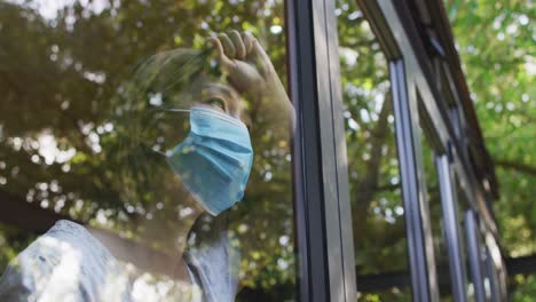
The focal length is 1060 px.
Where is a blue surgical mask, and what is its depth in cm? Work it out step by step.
Position in the image: (213, 159)
Edges: (210, 109), (217, 214)
Size in pixels = √((217 - 210)² + (214 - 109)²) = 105 px
True size ≈ 13.5 cm
Depth = focal length × true size / size in pixels = 1060 × 13.5 / 105 = 136.3 cm
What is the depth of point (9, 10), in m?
1.564
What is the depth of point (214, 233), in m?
1.458
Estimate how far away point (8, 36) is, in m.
1.604
